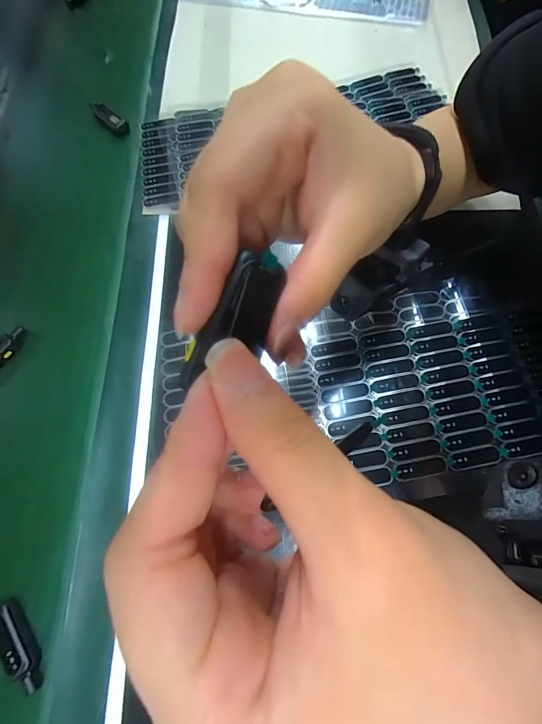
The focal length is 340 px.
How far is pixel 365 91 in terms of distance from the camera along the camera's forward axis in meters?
0.378

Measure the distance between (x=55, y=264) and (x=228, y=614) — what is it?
133.7 centimetres

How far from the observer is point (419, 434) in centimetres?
25.5

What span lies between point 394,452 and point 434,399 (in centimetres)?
5.3

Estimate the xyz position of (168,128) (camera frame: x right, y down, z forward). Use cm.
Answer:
(-10.8, -25.0, 37.8)

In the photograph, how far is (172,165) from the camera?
0.357 meters

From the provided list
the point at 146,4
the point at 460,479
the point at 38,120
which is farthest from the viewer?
the point at 38,120

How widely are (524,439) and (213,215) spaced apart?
0.279m

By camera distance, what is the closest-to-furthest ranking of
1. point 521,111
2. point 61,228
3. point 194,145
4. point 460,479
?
1. point 521,111
2. point 460,479
3. point 194,145
4. point 61,228

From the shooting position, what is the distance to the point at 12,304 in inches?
47.11

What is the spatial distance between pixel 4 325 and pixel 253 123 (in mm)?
1428

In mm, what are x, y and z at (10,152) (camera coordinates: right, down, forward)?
(-648, -526, 905)

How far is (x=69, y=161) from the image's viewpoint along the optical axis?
931 millimetres

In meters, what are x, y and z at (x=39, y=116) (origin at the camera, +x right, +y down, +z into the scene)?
(-0.577, -0.617, 0.903)

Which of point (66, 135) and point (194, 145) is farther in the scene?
point (66, 135)

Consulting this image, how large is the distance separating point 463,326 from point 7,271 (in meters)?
1.343

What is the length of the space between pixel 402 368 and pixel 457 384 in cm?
4.4

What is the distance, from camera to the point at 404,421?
25.9 cm

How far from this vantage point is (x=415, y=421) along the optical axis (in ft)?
0.846

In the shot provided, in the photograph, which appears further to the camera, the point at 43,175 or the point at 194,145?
the point at 43,175

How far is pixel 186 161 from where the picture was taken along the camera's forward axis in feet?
1.161

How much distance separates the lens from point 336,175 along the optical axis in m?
0.104

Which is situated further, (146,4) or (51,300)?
(51,300)
